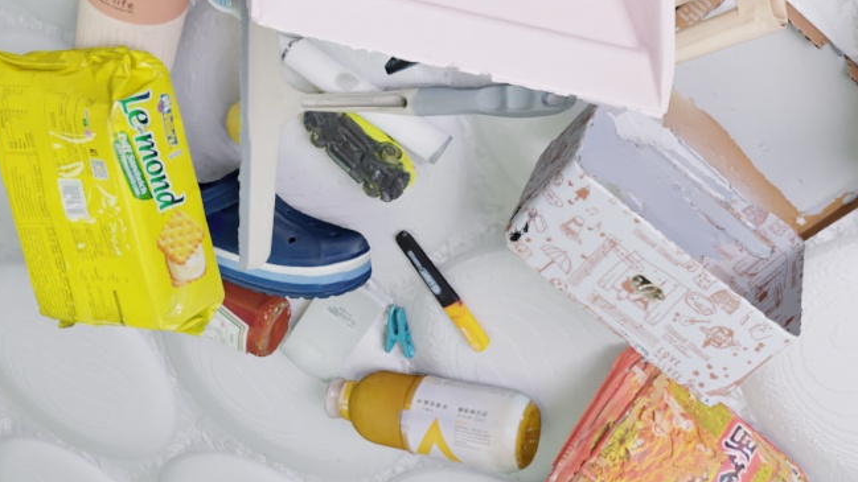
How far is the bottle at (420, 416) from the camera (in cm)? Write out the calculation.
Opposite edges: (326, 395), (540, 439)
Real size ~ 18.8 cm
Apparent size = sqrt((540 - 326)**2 + (439 - 395)**2) = 218 px
Focal length ~ 1210 px
Depth = focal length * real size / apparent size = 1210 * 18.8 / 218 = 104.3 cm
